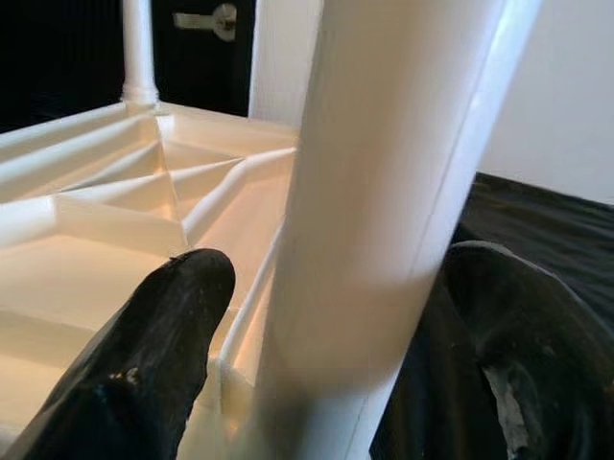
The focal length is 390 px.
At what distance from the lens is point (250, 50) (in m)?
0.662

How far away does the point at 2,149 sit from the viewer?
0.369 metres

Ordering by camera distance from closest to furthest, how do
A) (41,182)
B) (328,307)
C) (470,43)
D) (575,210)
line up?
1. (470,43)
2. (328,307)
3. (41,182)
4. (575,210)

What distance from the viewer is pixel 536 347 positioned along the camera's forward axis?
6.5 cm

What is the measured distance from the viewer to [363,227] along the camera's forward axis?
0.232 feet

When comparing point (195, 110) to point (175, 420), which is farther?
point (195, 110)

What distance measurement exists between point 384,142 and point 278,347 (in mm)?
53

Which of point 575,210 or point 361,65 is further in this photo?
point 575,210

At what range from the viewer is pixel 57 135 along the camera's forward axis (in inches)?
17.18

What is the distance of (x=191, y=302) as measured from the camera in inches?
3.00

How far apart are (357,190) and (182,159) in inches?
15.32

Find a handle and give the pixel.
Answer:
(206, 18)

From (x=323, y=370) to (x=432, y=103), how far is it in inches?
2.29

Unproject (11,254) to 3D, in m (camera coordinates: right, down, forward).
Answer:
(-0.207, 0.022, 0.269)

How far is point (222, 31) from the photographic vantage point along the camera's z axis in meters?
0.713

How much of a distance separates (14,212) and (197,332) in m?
0.284

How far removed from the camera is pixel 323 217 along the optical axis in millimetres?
74

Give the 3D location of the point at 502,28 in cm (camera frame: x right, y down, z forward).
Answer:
(2.9, -2.9, 5.7)
